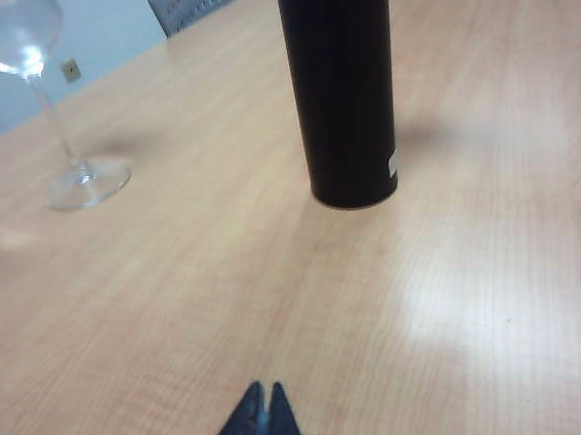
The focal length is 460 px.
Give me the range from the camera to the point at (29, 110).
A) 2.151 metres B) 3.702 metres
A)
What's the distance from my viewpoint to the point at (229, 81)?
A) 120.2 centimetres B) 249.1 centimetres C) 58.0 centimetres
C)
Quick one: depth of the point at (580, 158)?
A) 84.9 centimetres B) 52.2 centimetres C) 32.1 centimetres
C)
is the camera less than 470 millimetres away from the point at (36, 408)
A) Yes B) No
A)
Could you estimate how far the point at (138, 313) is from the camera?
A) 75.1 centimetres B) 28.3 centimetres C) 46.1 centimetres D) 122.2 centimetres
B)
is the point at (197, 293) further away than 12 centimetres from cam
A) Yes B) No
A)
